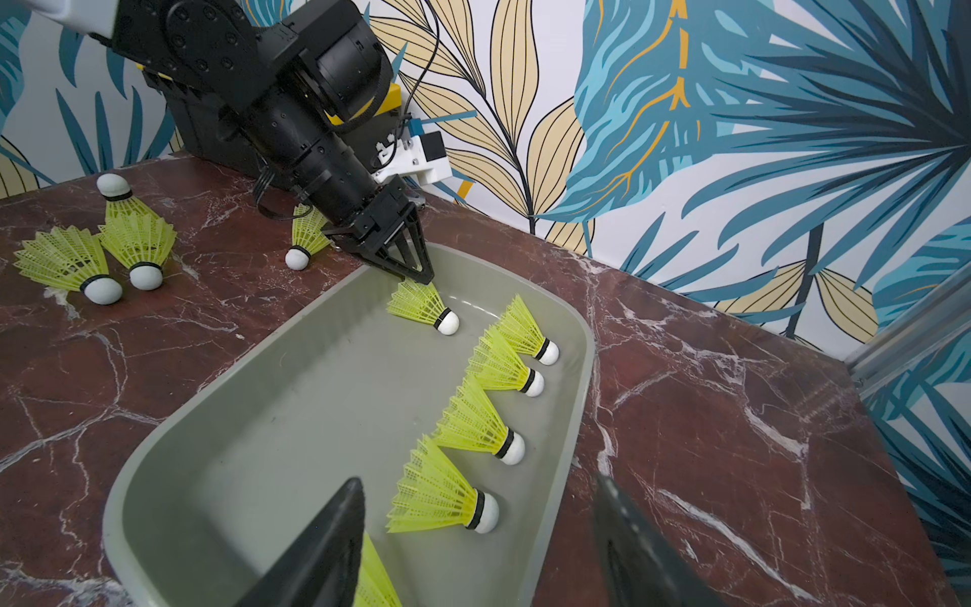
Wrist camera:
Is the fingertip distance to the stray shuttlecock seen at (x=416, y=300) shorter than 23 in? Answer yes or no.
yes
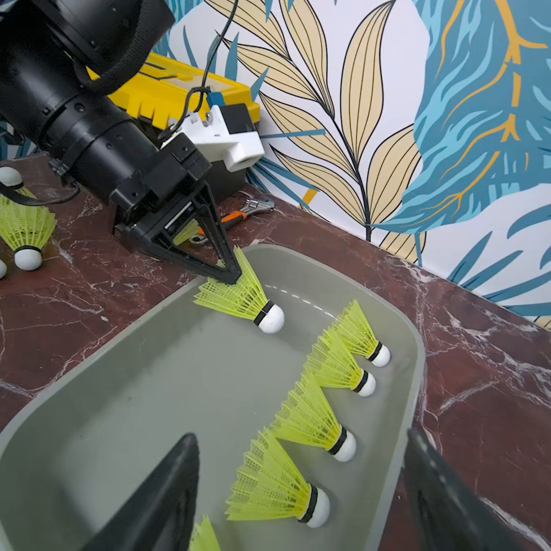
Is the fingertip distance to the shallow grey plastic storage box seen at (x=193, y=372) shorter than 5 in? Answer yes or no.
no
